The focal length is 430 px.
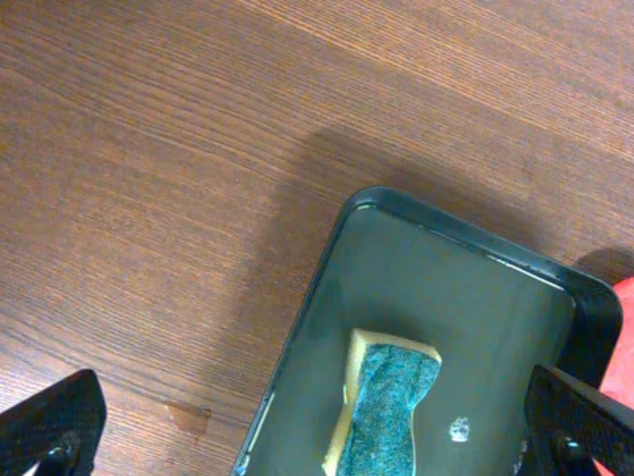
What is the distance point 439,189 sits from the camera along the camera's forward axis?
0.989ft

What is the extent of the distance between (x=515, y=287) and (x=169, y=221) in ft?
0.792

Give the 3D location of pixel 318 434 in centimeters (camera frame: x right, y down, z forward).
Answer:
(0.1, 13.1, 28.5)

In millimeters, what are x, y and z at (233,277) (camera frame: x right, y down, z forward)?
(-56, 26, 289)

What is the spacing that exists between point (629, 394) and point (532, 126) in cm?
20.4

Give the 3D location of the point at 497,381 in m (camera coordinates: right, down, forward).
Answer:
(0.124, 0.099, 0.293)

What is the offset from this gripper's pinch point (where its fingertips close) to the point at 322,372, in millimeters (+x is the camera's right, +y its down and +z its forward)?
(5, 56, 191)

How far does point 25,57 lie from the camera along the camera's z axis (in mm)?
288

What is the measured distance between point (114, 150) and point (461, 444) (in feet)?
1.013

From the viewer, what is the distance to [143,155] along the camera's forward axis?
289 mm

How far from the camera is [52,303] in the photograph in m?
0.282

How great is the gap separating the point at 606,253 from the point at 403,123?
0.175m

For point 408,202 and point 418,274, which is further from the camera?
point 418,274

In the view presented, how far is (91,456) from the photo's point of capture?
9.1 centimetres

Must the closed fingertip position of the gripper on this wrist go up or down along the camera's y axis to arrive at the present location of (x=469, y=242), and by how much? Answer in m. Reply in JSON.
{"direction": "up", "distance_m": 0.031}

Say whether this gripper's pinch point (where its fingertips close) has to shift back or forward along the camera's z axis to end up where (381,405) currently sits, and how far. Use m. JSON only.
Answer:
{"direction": "forward", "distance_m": 0.165}

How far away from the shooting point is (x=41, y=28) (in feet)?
0.950

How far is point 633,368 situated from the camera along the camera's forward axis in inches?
11.88

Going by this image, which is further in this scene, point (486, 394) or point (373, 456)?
point (486, 394)

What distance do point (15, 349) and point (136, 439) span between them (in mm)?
99

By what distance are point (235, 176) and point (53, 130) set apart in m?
0.126

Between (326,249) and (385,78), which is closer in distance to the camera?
(326,249)

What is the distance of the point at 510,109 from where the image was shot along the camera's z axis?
0.307m

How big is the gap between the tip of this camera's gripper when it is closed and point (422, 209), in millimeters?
190

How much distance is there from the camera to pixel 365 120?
300 millimetres
